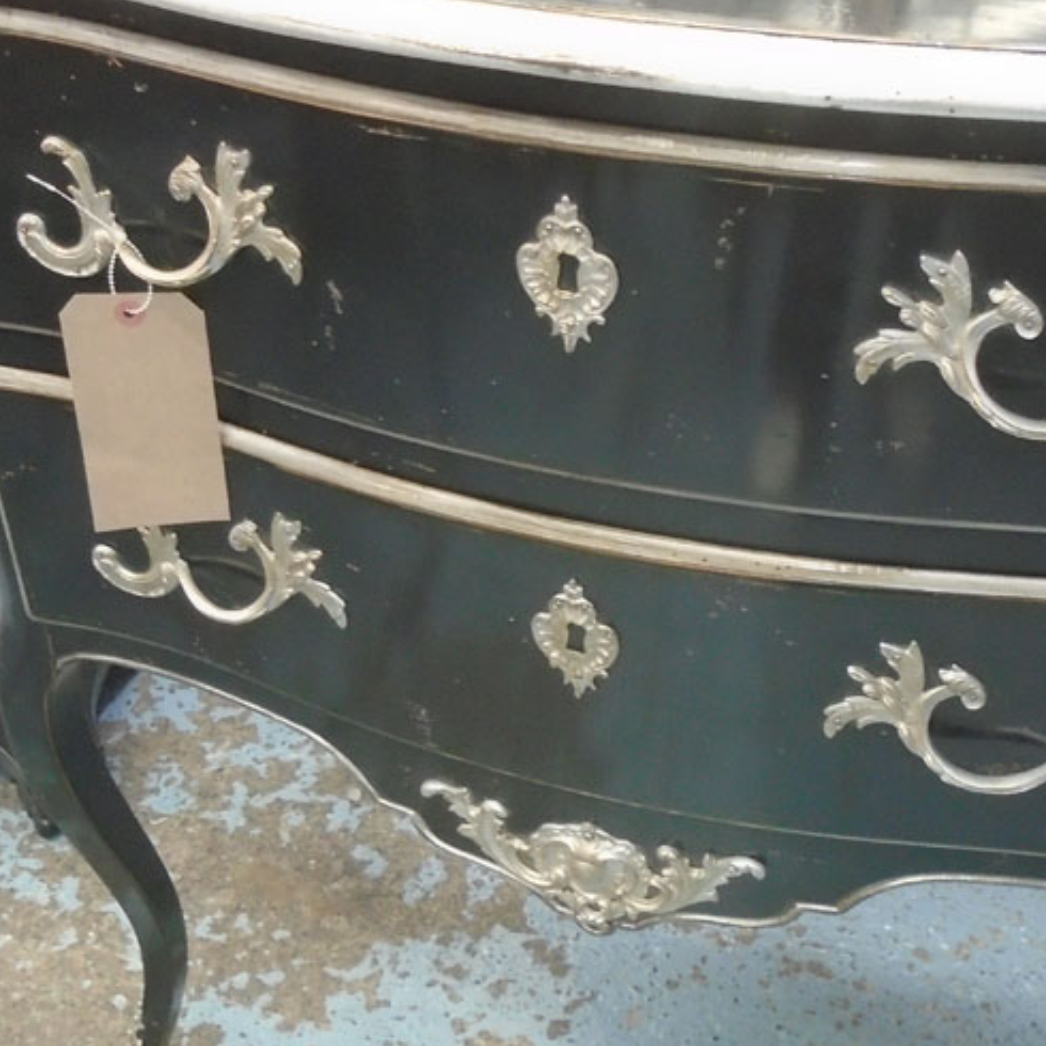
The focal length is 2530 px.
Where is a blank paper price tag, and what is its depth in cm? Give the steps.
Location: (144, 410)
Edges: (118, 295), (167, 521)
Span in pixels = √((167 - 118)² + (521 - 295)²) = 231 px
Physical span ≈ 11.6 cm
Distance = focal length × physical span / span in pixels = 2530 × 11.6 / 231 = 127.0 cm
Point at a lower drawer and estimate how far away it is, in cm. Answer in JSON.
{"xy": [718, 669], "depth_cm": 123.2}
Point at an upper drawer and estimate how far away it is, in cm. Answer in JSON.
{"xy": [711, 297], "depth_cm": 111.8}
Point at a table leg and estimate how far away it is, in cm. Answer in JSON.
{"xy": [94, 825], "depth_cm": 153.5}
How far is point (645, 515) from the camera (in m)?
1.194
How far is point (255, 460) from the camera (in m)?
1.279
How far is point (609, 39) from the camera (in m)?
1.051
